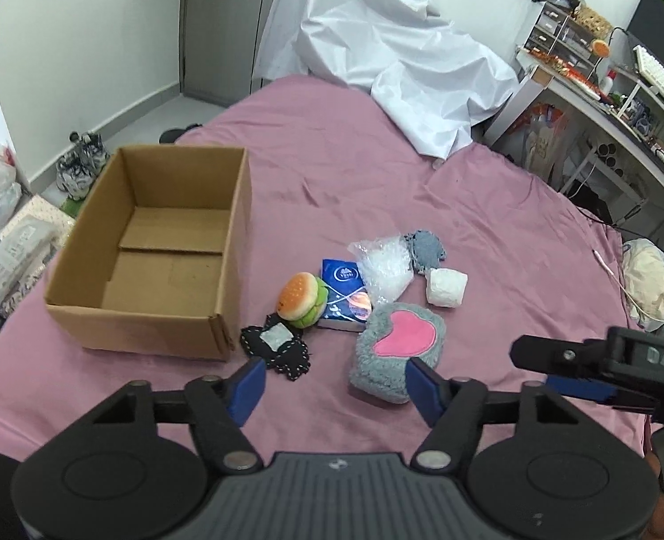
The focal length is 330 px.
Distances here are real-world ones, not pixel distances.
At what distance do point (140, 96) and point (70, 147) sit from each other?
42.8cm

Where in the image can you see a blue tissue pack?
(345, 295)

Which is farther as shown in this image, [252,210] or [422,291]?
[252,210]

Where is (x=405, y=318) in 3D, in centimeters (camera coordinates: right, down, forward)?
(6.1, 3.9, 26.7)

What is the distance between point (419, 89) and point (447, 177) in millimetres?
328

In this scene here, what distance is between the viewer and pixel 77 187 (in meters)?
0.860

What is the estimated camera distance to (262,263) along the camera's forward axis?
354 millimetres

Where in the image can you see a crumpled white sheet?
(399, 73)

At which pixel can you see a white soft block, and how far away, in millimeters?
[445,288], 338 millimeters

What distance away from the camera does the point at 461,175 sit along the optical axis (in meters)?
0.527

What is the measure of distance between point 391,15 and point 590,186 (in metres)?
0.893

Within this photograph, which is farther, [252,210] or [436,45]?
[436,45]

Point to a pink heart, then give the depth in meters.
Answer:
(399, 348), 0.247 meters

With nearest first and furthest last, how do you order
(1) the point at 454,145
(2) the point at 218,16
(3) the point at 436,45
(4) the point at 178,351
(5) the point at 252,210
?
(4) the point at 178,351 → (5) the point at 252,210 → (1) the point at 454,145 → (3) the point at 436,45 → (2) the point at 218,16

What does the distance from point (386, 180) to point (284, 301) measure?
10.63 inches

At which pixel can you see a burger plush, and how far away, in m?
(301,299), 0.287 m

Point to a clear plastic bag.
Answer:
(385, 268)

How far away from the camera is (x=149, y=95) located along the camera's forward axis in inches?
48.85

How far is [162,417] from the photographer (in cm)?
8.0

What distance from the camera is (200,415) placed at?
7.4 centimetres

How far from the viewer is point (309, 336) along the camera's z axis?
31.4 cm

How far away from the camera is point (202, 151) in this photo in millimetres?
315

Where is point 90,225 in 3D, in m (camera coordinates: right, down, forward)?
(-0.232, -0.045, 0.254)
